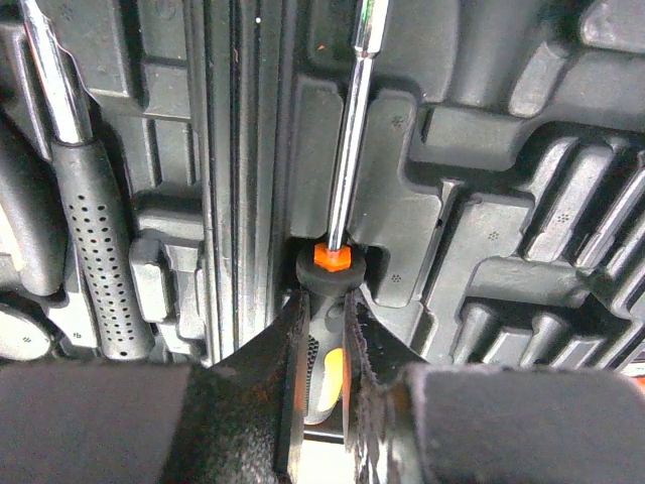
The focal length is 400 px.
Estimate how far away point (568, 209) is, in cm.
10.9
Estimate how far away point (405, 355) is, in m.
0.083
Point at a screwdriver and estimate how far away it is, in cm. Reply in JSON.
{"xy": [95, 214], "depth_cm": 11.6}
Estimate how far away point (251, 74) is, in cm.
9.3
